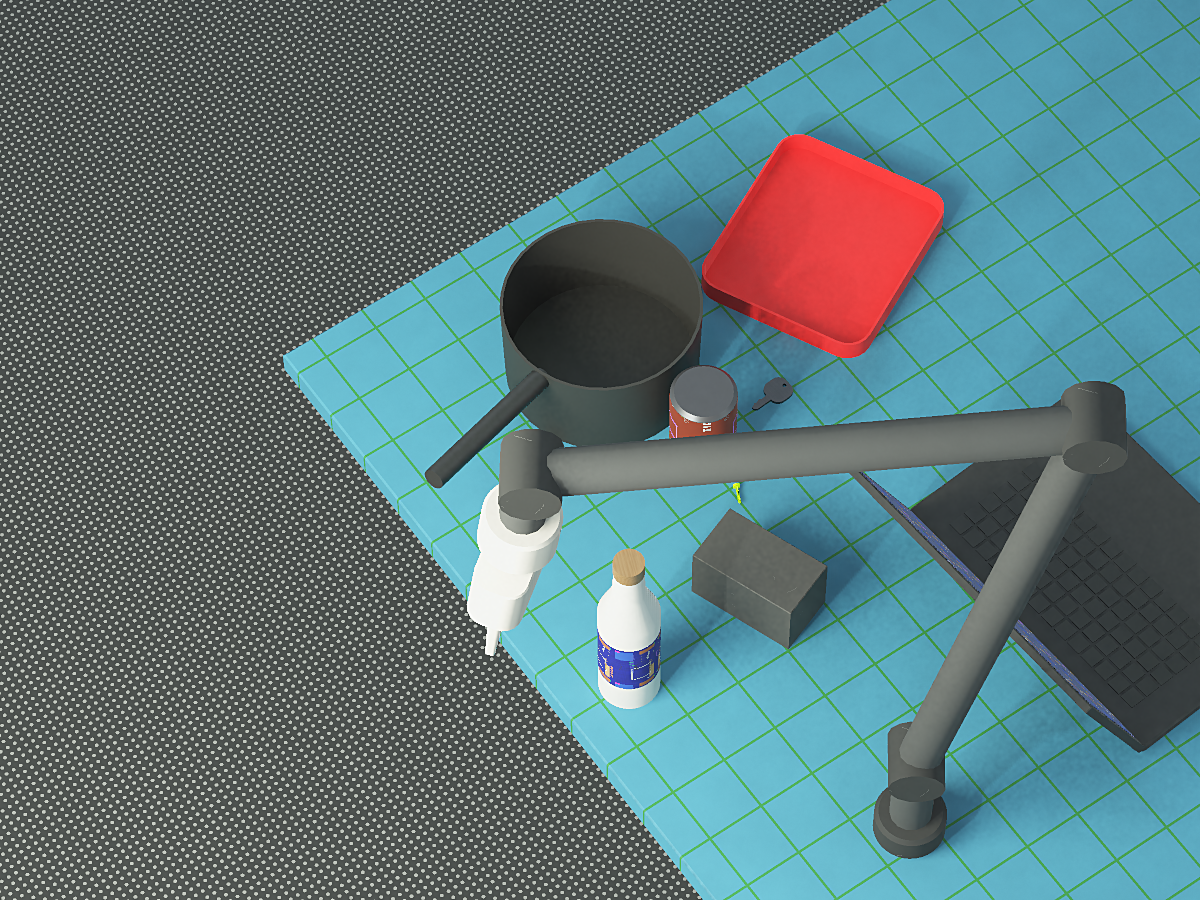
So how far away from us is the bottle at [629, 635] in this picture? 4.35 m.
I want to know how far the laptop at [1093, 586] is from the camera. 4.53 m.
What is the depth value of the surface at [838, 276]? 4.72 m.
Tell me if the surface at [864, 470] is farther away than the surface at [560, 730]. Nope.
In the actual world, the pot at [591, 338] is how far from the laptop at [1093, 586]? 0.57 m.
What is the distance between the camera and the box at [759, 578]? 4.47 m.
